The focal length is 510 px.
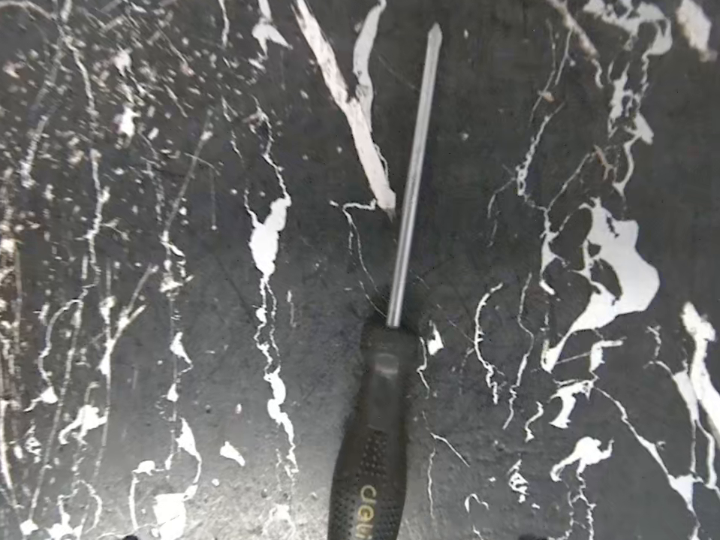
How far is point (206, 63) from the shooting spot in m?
0.188

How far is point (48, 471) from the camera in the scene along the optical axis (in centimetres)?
19.6

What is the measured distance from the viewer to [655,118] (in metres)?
0.181

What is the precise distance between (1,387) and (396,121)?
185mm

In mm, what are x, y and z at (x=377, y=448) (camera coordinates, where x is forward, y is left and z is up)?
(167, -5, -55)

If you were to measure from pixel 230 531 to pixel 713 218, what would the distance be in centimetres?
20.5

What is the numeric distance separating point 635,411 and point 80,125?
0.229 m

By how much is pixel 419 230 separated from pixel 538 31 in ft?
0.250

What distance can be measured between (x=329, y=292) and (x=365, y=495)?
66mm

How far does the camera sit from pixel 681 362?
0.183 m

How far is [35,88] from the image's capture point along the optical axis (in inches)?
7.52

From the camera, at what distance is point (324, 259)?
0.188 m

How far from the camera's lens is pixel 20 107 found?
0.192m

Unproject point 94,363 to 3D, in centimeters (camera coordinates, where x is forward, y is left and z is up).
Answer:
(19.3, 10.5, -3.5)

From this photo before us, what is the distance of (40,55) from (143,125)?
0.049m

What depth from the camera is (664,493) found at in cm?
18.5

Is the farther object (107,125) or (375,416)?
(107,125)

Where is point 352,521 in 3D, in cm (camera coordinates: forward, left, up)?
(16.4, 0.3, -7.7)

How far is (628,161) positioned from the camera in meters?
0.182
